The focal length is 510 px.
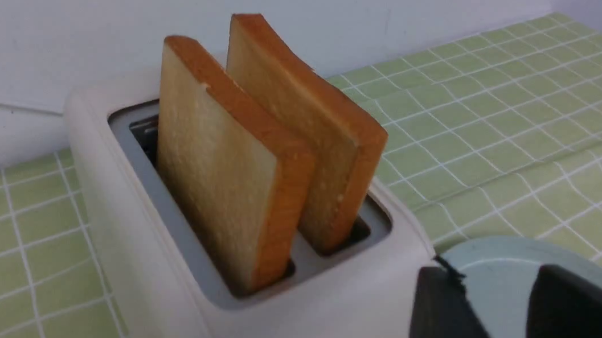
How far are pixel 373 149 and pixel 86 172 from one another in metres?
0.170

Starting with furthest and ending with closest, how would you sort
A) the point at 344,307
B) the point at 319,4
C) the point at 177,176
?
the point at 319,4 → the point at 177,176 → the point at 344,307

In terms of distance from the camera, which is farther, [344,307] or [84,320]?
[84,320]

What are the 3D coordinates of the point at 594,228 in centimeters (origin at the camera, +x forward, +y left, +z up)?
(49.1, -27.6, -5.6)

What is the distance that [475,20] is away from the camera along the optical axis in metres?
0.754

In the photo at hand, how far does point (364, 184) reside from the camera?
235 millimetres

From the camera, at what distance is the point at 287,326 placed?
8.56 inches

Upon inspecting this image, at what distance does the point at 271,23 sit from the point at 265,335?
42.9 cm

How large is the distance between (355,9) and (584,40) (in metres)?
0.401

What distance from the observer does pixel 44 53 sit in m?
0.463

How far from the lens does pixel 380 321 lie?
25.9cm

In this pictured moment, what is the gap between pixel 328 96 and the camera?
0.240 metres

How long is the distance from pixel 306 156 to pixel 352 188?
4.0 centimetres

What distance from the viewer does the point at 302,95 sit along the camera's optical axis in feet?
0.797

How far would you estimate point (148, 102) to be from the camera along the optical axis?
1.046 feet

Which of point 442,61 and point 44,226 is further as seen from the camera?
point 442,61

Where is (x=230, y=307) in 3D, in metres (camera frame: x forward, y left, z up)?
(0.206, 0.028, -0.056)

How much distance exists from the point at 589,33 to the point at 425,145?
0.440 metres

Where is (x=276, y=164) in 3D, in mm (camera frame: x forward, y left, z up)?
(195, 9, 2)

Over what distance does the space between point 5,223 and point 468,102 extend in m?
0.513

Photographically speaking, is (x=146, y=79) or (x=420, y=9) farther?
(x=420, y=9)

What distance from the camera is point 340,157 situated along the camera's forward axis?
8.98 inches

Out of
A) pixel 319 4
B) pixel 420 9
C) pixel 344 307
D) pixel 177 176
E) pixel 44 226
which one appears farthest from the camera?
pixel 420 9
